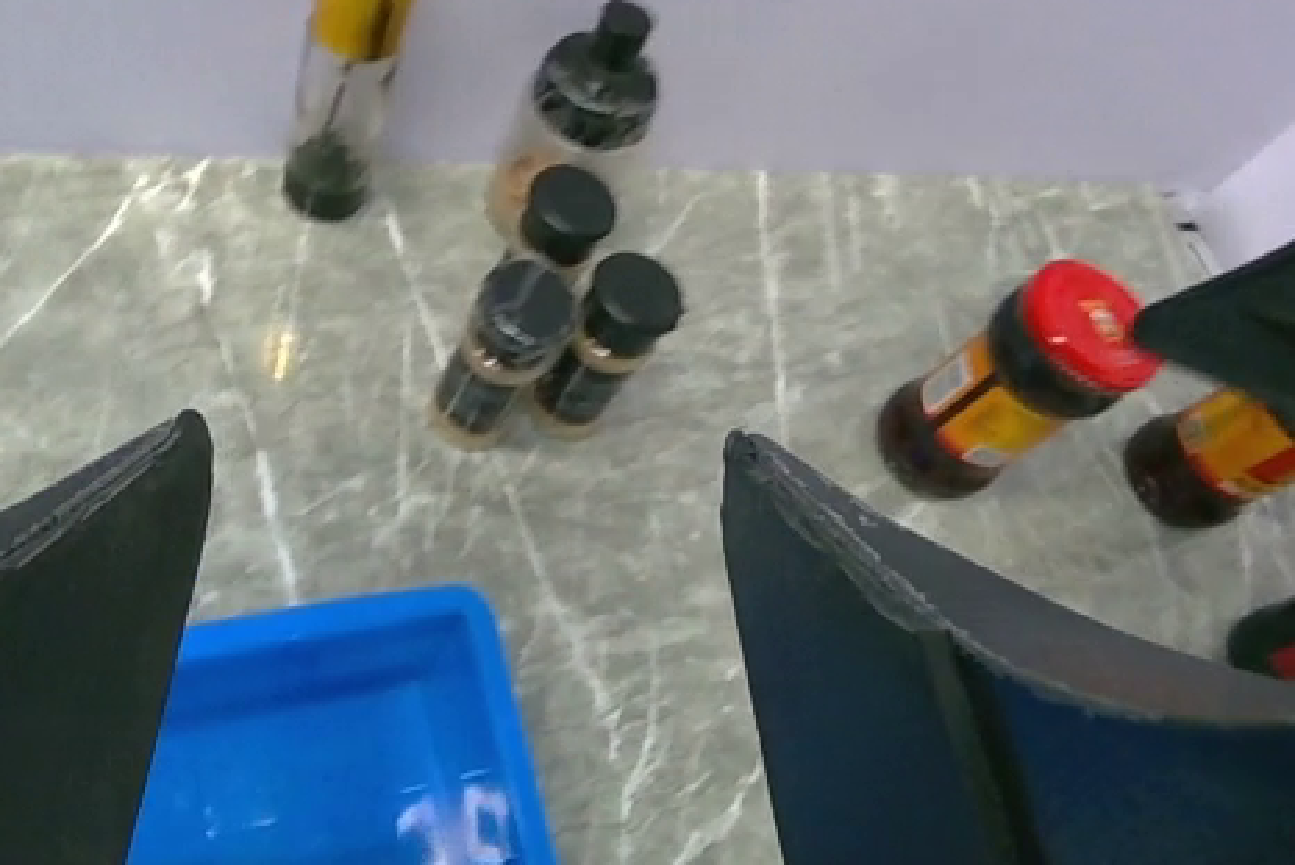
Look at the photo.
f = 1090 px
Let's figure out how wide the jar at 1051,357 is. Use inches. It's about 2.2 inches across.
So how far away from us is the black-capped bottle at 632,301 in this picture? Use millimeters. That's 449 millimeters.
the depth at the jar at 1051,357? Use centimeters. Approximately 46.7 centimeters.
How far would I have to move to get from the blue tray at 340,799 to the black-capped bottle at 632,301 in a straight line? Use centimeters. Close to 22.5 centimeters.
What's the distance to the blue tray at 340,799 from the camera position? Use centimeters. Its depth is about 41.1 centimeters.
